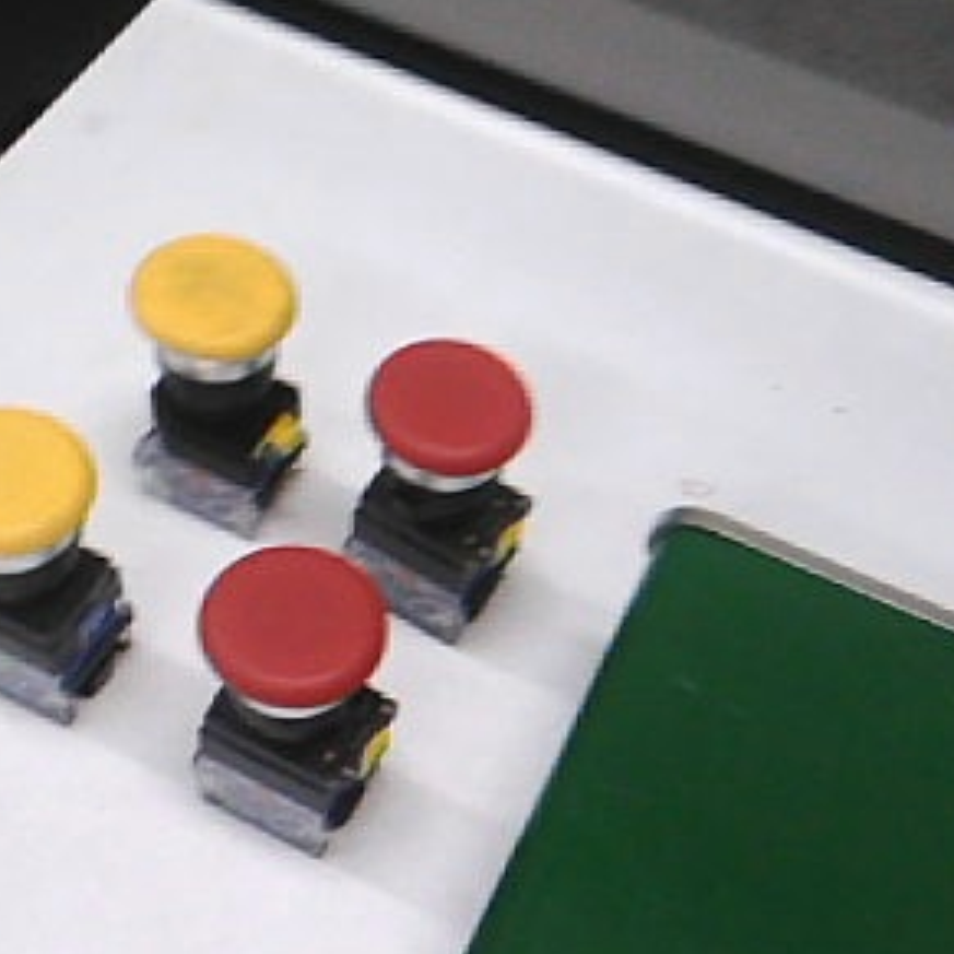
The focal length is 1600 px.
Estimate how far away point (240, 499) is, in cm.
40.4
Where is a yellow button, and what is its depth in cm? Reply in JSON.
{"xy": [214, 296], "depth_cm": 36.6}
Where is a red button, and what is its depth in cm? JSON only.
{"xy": [296, 621], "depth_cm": 32.1}
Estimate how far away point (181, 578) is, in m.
0.411
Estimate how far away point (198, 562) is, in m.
0.413
